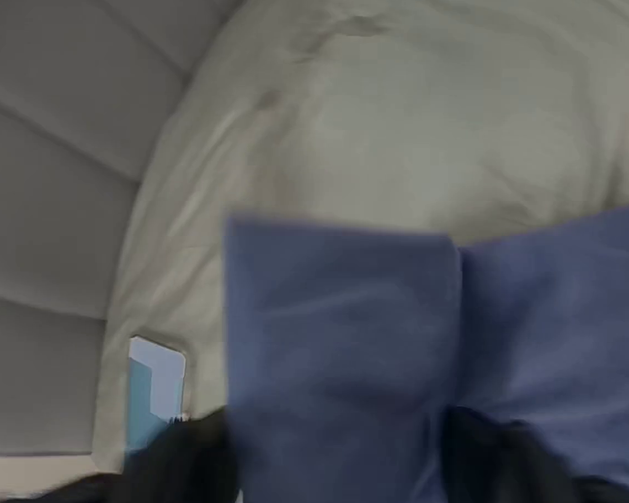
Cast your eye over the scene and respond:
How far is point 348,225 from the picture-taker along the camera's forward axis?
18.6 cm

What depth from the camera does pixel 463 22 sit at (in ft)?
0.638

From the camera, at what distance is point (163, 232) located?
0.281 meters

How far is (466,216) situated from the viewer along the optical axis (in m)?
0.154

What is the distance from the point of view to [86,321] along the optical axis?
261 mm

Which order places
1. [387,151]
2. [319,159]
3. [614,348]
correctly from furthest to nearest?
[319,159], [387,151], [614,348]

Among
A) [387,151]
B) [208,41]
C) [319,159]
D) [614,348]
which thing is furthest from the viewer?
[208,41]

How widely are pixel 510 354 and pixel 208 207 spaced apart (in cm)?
24.2

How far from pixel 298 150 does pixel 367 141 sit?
54 millimetres

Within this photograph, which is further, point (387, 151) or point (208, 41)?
point (208, 41)

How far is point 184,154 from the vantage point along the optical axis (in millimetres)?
308

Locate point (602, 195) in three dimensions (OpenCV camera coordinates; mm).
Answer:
(152, -34, 119)

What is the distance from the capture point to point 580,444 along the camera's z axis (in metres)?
0.091

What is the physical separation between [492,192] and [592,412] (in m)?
0.126

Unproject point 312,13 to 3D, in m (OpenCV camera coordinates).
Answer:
(-0.008, -0.274, 0.296)

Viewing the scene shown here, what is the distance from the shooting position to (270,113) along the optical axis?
25.8cm

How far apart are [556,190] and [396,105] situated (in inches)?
4.66

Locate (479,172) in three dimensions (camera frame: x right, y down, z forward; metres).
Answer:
(0.091, -0.046, 0.157)

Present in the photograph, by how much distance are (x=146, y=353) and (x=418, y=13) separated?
1.244 ft

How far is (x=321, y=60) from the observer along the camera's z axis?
252 mm

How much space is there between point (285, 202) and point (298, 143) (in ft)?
0.163

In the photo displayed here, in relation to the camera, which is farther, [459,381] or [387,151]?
[387,151]

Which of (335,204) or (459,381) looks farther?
(335,204)
